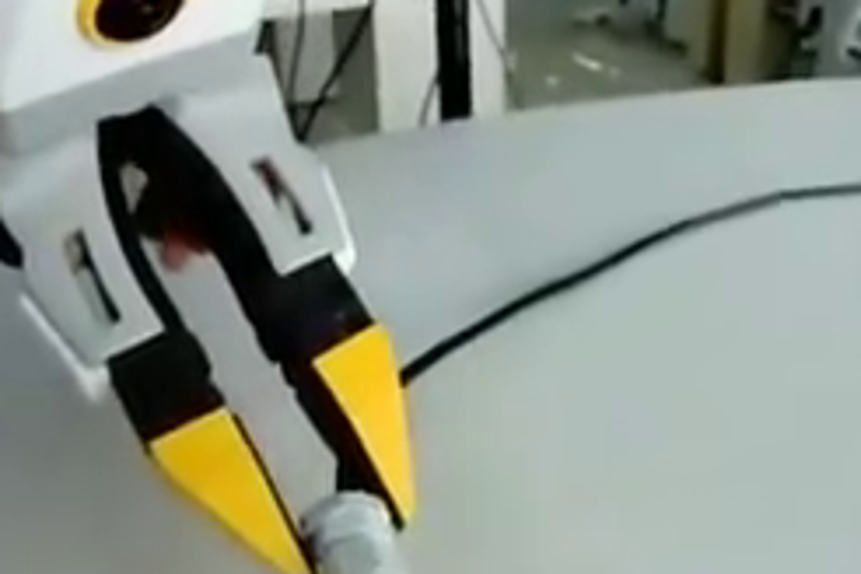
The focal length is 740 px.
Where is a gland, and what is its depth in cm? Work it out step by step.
Location: (355, 561)
Edges: (317, 568), (400, 539)
Size in the image = √((400 − 317)² + (568 − 539)²) = 88 px
Physical size ≈ 2.1 cm
Distance from the camera = focal length × physical size ÷ size in the image = 740 × 2.1 ÷ 88 = 17.7 cm
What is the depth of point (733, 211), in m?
0.444
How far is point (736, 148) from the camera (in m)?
0.536
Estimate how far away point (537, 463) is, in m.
0.266
